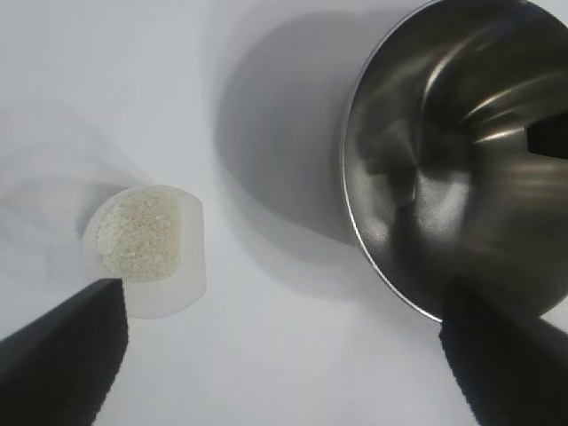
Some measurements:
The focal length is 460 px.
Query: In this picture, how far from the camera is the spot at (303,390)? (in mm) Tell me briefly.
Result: From where the picture was taken, the spot at (303,390) is about 362mm away.
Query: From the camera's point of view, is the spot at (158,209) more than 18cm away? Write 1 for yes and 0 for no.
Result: 1
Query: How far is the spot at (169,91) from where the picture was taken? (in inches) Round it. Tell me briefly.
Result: The estimated depth of the spot at (169,91) from the camera is 13in.
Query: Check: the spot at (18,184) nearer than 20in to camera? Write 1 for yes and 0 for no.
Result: 1
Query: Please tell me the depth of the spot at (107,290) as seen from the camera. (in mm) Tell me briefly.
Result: In camera coordinates, the spot at (107,290) has a depth of 111mm.
